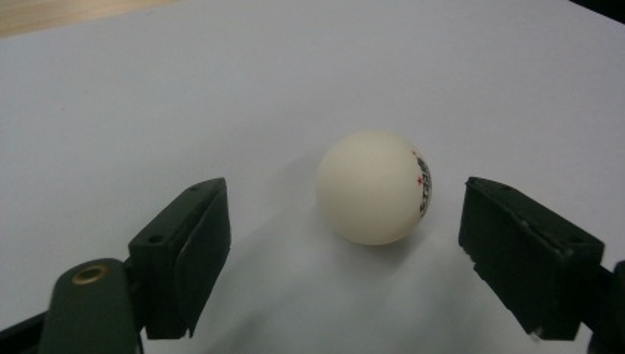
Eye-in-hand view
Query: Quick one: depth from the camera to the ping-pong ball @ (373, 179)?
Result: about 0.096 m
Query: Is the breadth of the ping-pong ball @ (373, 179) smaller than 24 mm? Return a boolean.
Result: false
